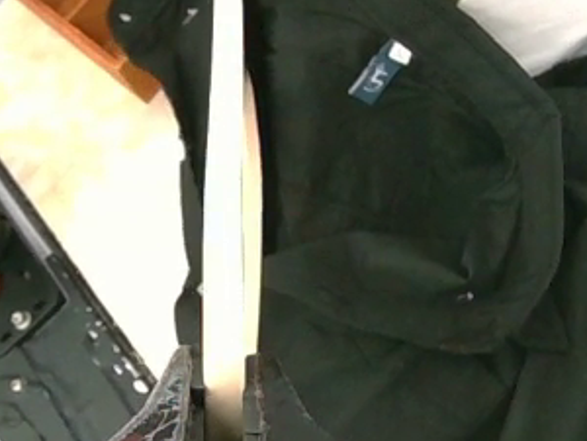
[INFO] the spot at <329, 204>-to-spot at <98, 175> depth gap (m): 0.183
[INFO] Euclidean distance the spot at <26, 298> to the spot at <4, 332> (m): 0.030
[INFO] range to the spot at <26, 298> (m): 0.576
